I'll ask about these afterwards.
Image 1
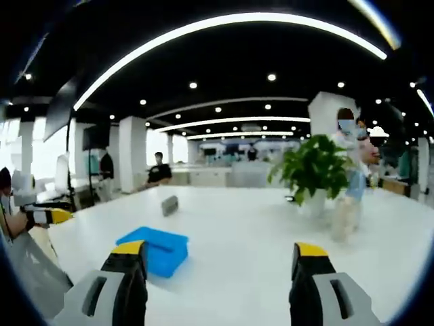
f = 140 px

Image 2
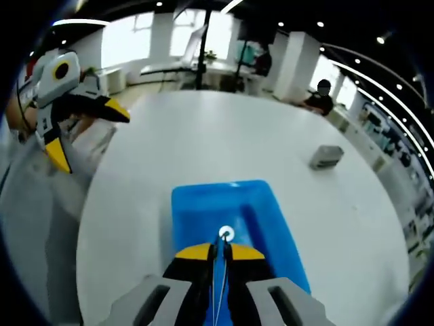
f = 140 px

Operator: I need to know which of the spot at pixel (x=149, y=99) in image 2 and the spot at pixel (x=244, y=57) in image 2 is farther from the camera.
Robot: The spot at pixel (x=244, y=57) in image 2
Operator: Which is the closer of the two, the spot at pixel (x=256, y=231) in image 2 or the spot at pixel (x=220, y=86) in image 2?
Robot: The spot at pixel (x=256, y=231) in image 2
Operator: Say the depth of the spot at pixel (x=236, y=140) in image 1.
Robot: 400.4 cm
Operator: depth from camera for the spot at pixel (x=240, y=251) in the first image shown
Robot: 31.9 cm
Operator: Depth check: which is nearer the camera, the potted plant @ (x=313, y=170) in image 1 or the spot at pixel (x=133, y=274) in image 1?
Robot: The spot at pixel (x=133, y=274) in image 1
